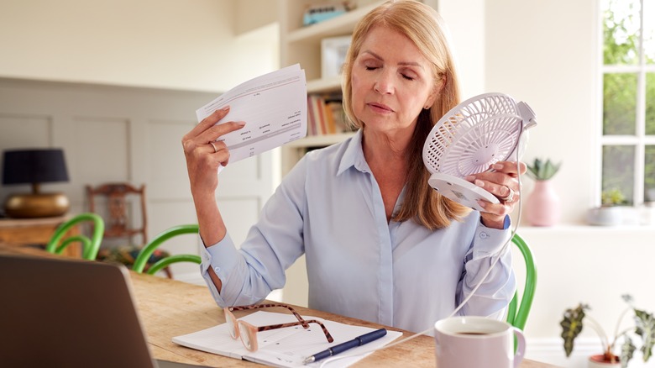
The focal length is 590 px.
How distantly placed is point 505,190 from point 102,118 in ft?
15.9

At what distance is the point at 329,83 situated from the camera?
10.8ft

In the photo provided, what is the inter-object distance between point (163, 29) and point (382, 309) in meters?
4.56

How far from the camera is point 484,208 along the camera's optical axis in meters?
1.05

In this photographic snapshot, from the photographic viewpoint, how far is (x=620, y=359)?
2.92 meters

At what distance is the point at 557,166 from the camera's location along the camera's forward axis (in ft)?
10.3

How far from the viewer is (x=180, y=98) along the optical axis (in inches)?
223

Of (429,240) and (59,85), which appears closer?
(429,240)

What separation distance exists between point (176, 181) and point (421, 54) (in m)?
4.70

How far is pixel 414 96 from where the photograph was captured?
129 cm

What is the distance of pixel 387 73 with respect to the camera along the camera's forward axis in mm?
1276

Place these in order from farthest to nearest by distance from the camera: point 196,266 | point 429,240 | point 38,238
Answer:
point 196,266
point 38,238
point 429,240

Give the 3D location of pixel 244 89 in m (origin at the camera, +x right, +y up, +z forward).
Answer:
(-0.15, 0.18, 1.09)

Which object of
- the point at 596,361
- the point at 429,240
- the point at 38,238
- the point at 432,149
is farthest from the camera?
the point at 38,238

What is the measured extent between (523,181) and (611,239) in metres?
0.54

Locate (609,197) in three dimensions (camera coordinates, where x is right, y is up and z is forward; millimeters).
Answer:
(1571, -77, 3264)

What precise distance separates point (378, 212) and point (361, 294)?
0.64ft

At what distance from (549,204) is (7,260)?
289 centimetres

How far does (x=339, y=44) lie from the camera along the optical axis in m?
3.41

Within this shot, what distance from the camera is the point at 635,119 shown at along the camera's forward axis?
3332mm

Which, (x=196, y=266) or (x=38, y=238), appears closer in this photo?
(x=38, y=238)

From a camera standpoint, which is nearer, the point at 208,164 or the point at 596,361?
the point at 208,164

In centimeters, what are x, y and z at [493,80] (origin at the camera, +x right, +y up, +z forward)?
(90, 56, 317)
